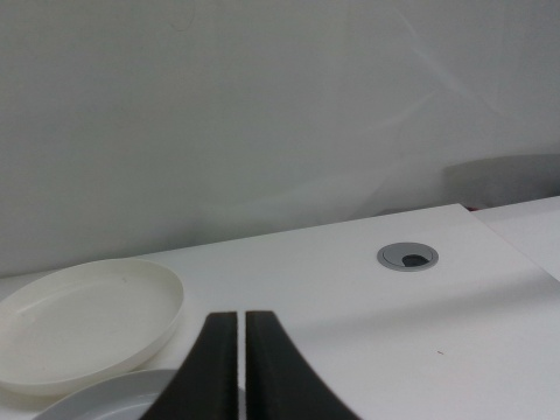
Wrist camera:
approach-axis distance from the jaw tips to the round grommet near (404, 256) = 374 mm
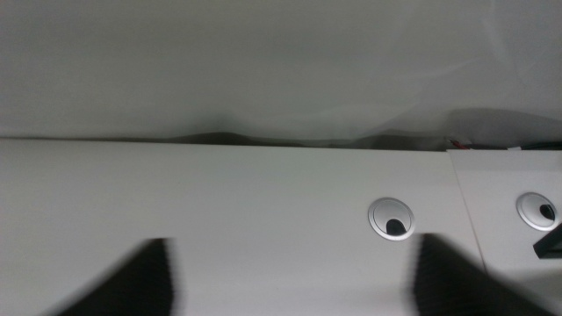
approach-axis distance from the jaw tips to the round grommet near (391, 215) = 324 mm
